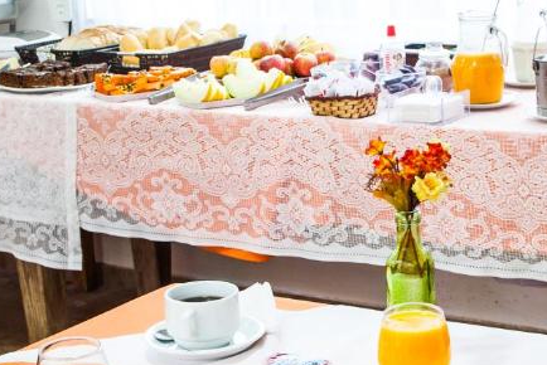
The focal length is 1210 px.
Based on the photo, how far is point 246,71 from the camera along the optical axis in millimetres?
2897

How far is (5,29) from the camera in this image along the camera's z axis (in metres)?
4.20

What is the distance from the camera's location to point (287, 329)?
142 centimetres

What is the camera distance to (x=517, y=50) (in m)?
2.84

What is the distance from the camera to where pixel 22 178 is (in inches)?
123

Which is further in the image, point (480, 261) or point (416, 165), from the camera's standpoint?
point (480, 261)

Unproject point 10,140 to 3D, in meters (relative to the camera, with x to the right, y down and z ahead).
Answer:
(-0.66, -0.11, 3.12)

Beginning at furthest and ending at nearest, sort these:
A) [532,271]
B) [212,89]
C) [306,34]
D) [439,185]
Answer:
[306,34] > [212,89] > [532,271] > [439,185]

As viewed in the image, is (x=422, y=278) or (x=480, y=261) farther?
(x=480, y=261)

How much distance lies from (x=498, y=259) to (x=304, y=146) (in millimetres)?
507

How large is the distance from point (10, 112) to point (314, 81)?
844 mm

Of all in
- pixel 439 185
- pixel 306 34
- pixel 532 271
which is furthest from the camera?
pixel 306 34

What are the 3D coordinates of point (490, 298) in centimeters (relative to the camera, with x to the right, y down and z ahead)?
(56, 30, 309)

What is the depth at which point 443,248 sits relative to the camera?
251cm

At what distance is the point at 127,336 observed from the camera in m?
1.44

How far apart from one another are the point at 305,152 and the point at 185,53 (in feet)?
2.45

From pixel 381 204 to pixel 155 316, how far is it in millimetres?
1111

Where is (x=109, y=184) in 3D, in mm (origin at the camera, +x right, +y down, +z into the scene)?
(-399, 6, 2970)

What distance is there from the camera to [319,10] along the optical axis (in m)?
3.45

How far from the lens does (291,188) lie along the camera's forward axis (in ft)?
8.87

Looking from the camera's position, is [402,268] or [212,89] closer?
[402,268]

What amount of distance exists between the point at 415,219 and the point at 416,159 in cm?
7

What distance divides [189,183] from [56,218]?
0.41 meters
